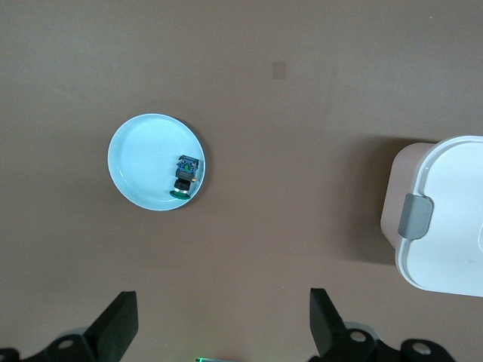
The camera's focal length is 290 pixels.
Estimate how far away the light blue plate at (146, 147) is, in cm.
55.0
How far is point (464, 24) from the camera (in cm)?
48.5
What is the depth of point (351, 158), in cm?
54.6
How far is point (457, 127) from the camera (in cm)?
52.4
